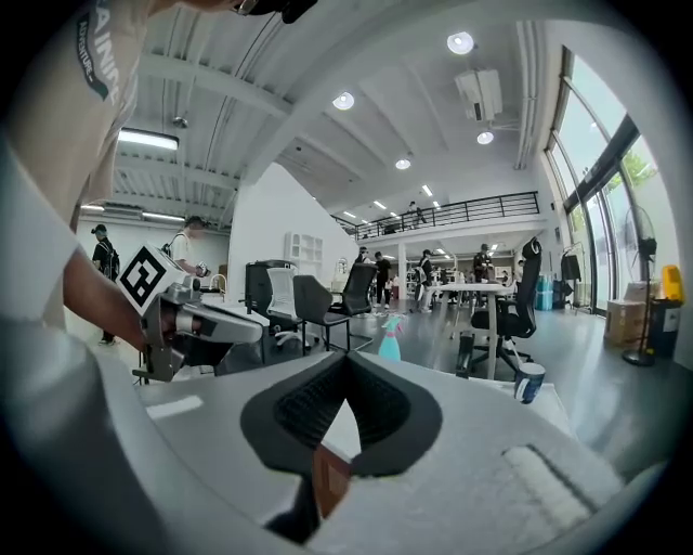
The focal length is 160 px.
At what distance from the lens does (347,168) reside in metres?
6.07

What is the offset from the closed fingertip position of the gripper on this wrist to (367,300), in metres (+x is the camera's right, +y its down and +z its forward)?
(0.254, 0.281, 1.905)

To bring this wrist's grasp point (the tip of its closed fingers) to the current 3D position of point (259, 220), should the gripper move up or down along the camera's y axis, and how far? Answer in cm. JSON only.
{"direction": "up", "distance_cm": 114.7}

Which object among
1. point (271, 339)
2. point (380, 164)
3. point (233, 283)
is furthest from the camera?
point (380, 164)

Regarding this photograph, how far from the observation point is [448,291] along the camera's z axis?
1.10 meters

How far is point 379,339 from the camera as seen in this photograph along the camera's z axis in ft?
6.68

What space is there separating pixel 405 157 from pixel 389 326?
7.08m

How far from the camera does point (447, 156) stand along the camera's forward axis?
4.70m

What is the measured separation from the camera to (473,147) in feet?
13.04

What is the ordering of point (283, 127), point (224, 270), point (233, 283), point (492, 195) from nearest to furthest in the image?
point (283, 127) → point (233, 283) → point (224, 270) → point (492, 195)

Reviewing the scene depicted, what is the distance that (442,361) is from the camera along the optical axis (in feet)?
4.44

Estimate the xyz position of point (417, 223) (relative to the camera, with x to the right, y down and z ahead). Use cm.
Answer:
(269.5, -194.1, 591.4)

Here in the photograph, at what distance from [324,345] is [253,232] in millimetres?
2570

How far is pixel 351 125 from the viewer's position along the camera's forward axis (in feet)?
13.62

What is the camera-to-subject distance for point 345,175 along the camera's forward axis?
6.56 metres

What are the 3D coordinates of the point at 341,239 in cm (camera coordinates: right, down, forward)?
(-18.5, -105.5, 486.3)

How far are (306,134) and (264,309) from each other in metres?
5.71

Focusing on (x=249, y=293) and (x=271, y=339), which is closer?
(x=271, y=339)

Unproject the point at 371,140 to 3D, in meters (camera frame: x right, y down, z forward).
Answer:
(0.848, -4.686, 4.783)

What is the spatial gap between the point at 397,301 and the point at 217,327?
5560 millimetres

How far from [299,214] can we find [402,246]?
3.85 meters

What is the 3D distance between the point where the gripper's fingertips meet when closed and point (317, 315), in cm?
125.0

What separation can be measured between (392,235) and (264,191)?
14.974ft

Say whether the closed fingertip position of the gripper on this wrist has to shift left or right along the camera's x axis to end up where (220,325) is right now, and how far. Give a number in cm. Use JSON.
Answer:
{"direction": "left", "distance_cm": 13.5}

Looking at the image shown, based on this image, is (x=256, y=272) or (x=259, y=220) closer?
(x=256, y=272)

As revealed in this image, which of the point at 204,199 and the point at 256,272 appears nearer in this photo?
the point at 256,272

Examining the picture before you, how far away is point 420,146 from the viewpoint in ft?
15.28
